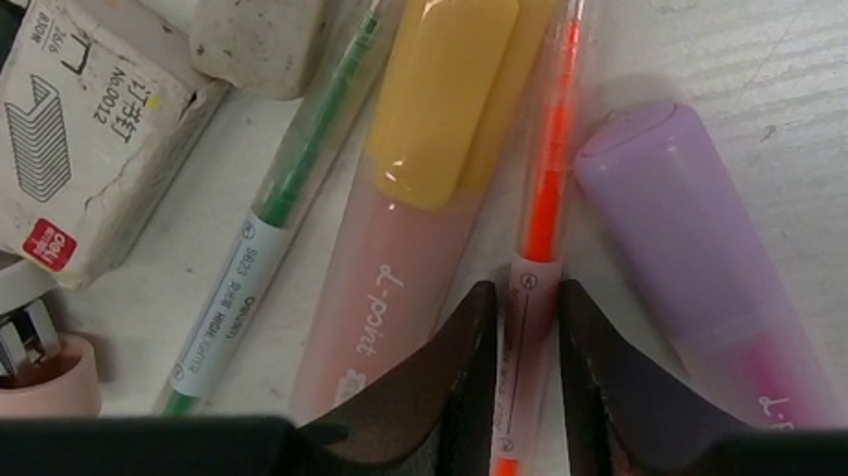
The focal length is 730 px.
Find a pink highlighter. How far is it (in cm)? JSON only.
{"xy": [650, 170], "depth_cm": 12.3}
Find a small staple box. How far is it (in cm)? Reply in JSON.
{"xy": [98, 113], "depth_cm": 12.7}
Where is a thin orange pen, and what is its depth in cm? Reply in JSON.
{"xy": [534, 274], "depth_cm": 14.3}
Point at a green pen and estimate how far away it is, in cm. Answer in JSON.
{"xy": [333, 100], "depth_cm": 13.5}
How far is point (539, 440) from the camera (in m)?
0.165
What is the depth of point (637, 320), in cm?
15.2
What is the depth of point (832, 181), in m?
0.139
